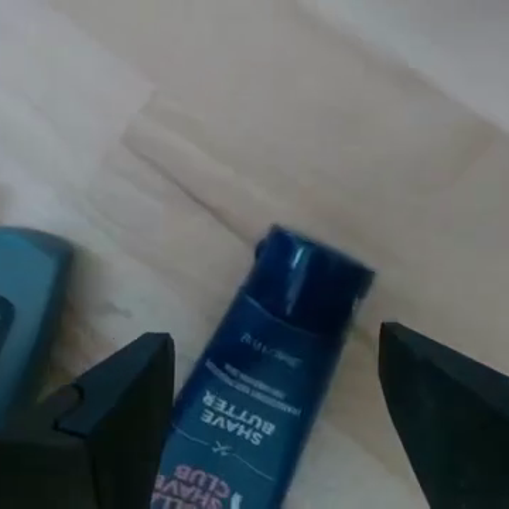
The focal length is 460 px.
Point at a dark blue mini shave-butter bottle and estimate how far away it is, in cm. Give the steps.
Position in the image: (250, 395)
Opposite edges: (199, 360), (317, 408)
Span in the image = sqrt((317 - 199)^2 + (408 - 360)^2) = 127 px
Real span ≈ 3.1 cm
Depth = focal length * real span / span in the image = 460 * 3.1 / 127 = 11.2 cm
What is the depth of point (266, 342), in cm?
10.6
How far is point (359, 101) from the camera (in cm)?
13.5
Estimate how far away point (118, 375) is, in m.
0.08
